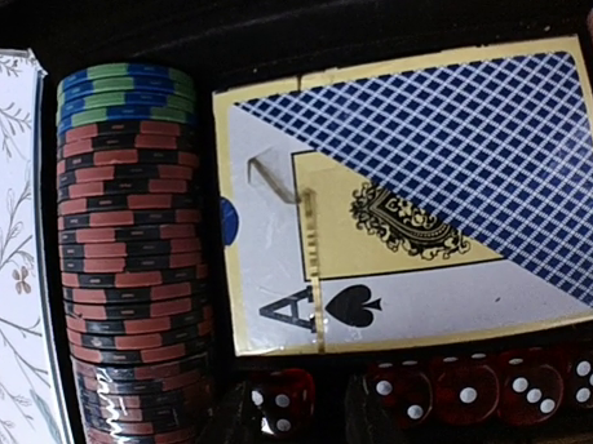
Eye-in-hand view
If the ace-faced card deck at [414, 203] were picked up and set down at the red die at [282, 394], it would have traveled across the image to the left.
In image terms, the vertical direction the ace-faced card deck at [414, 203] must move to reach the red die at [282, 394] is down.
